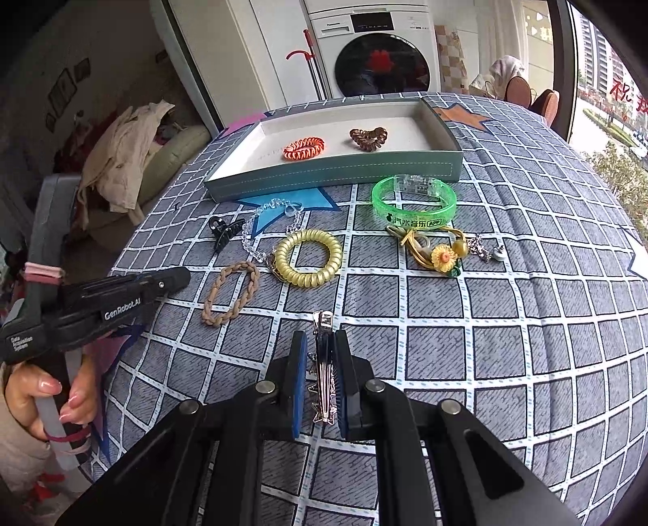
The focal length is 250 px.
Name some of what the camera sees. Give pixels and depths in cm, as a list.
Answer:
- tray [332,174]: 23.8 cm
- silver hair clip [323,364]: 11.9 cm

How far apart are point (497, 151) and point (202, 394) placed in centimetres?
41.6

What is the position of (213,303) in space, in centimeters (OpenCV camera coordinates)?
(-8.7, 2.3, 19.6)

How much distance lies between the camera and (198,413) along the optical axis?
0.060m

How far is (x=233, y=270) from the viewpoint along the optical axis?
21.2 centimetres

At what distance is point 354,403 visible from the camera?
0.069m

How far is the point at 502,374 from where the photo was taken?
0.110 m

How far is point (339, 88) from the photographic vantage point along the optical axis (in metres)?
1.047

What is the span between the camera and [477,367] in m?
0.119

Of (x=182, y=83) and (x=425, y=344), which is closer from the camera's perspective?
(x=425, y=344)

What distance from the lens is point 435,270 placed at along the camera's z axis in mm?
166

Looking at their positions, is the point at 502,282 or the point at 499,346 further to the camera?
the point at 502,282

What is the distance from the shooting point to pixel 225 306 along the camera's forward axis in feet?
0.627

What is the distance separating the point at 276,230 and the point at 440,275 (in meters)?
0.148

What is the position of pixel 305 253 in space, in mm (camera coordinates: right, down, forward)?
(-9, -18, 202)

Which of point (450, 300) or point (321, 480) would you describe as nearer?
point (321, 480)

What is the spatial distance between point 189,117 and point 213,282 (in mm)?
1316

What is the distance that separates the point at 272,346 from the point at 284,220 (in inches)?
4.94
